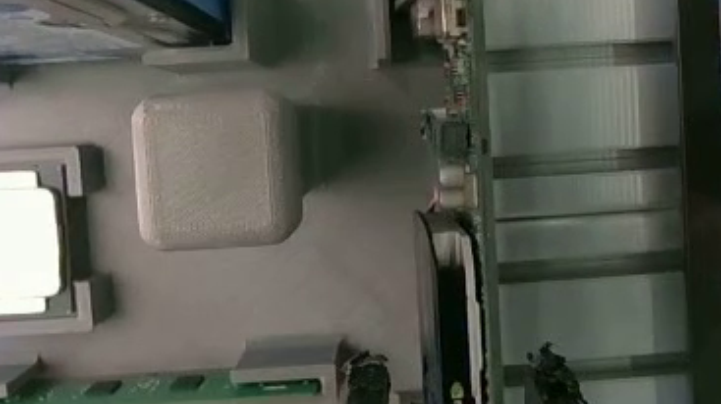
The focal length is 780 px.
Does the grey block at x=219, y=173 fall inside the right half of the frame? no
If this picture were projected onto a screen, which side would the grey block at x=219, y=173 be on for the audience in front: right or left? left
